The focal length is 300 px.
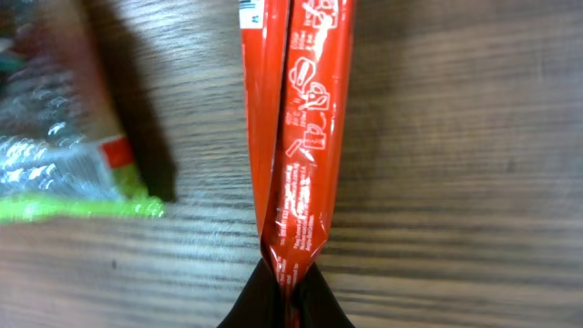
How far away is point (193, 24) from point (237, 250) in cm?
7.6

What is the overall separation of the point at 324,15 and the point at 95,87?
7.1cm

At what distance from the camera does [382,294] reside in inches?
3.86

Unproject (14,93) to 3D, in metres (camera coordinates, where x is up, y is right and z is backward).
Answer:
(0.019, -0.075, -0.080)

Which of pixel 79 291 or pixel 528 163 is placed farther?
pixel 79 291

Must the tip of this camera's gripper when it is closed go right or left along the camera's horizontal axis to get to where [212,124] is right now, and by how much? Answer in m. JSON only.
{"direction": "left", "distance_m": 0.024}

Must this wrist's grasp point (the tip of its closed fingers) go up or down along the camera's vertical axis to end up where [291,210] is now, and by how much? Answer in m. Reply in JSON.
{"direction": "up", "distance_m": 0.024}

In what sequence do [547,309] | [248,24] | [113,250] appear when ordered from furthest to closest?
1. [113,250]
2. [547,309]
3. [248,24]

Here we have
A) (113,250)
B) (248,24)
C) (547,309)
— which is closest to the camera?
(248,24)

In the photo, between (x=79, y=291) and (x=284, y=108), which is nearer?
(x=284, y=108)

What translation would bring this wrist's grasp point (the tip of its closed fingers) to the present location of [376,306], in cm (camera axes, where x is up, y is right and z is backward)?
(-1.4, 3.0, -0.5)

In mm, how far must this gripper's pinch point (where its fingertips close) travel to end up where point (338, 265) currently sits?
17

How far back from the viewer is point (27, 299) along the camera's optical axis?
15.3 cm

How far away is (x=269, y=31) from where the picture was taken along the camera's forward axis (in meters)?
0.060

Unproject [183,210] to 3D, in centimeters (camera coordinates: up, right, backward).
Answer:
(-1.7, -3.8, -10.8)

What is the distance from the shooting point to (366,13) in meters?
0.073

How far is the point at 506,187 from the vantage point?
78 millimetres

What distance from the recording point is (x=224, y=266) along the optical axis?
0.366 feet

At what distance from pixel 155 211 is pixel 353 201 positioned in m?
0.068

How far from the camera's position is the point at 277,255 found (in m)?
0.071

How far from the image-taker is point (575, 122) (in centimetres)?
6.9

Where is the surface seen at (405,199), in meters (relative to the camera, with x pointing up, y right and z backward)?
(-0.010, 0.034, -0.085)

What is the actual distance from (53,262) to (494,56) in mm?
188

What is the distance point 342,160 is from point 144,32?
2.82 inches

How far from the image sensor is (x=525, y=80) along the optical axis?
6.9 cm

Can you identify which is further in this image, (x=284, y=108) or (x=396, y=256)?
(x=396, y=256)

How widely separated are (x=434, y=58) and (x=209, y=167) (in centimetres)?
7.3
